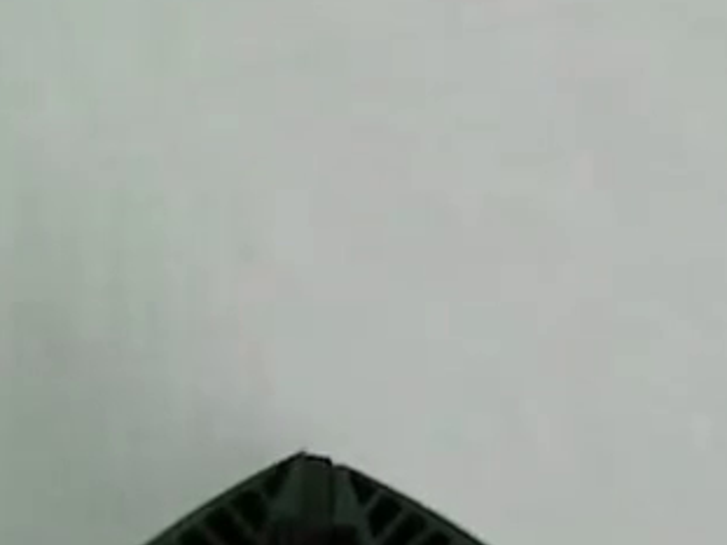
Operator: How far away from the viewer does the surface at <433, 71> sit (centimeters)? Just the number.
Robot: 19.0
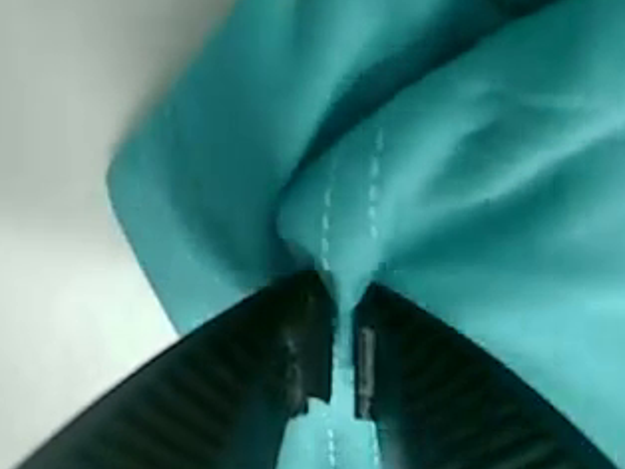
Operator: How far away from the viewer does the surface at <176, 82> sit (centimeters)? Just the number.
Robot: 11.3
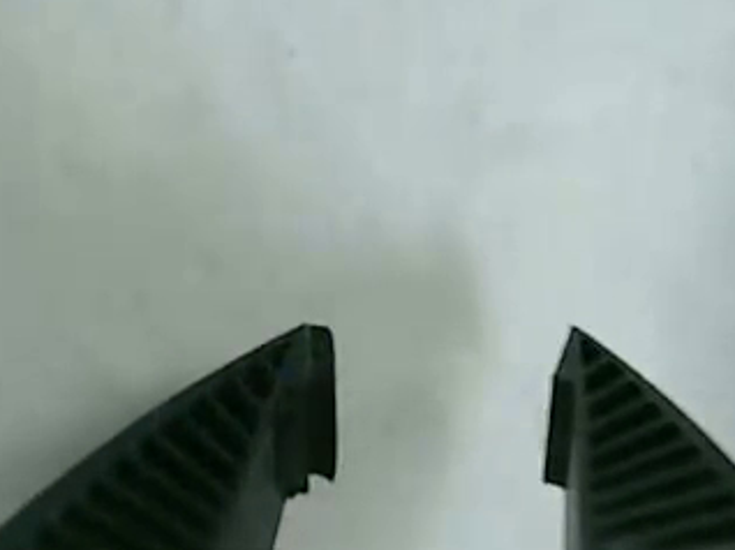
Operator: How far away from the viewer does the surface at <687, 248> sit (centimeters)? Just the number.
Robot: 14.2
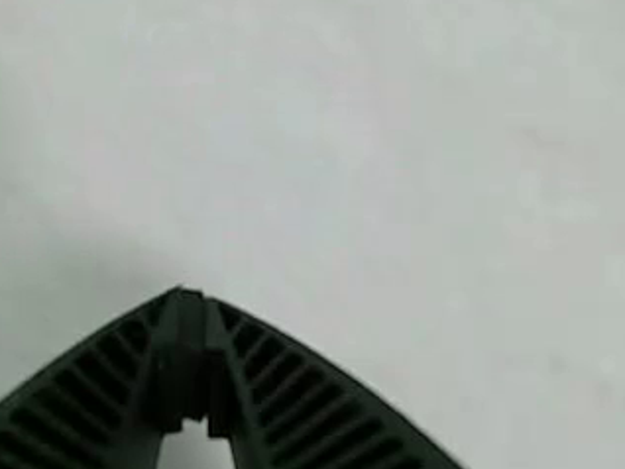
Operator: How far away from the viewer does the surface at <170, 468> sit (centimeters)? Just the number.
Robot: 15.0
